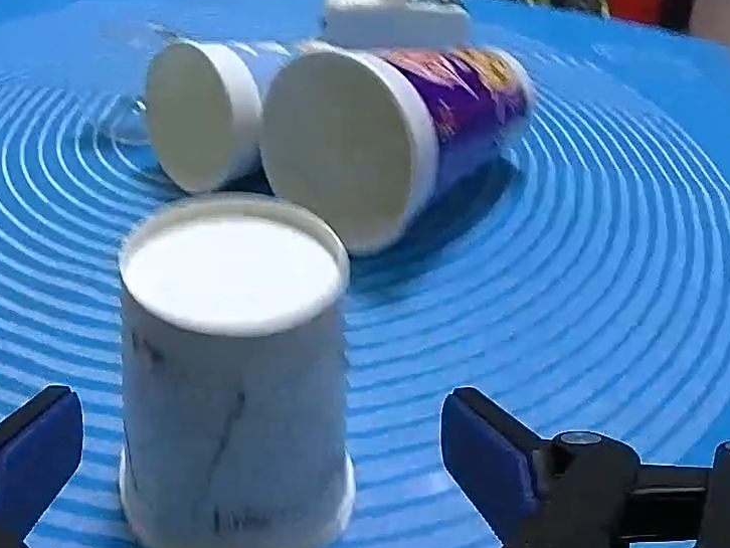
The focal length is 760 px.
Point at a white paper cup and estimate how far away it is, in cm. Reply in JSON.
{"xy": [205, 90], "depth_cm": 31.5}
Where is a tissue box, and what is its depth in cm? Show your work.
Pixel: (362, 9)
Edge pixels: (325, 2), (462, 2)
Span in the image = 462 - 325 = 137 px
Actual span ~ 8.5 cm
Distance = focal length * actual span / span in the image = 760 * 8.5 / 137 = 47.2 cm
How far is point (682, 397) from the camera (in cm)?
23.4
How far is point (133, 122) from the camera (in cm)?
40.6
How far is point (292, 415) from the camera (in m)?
0.164
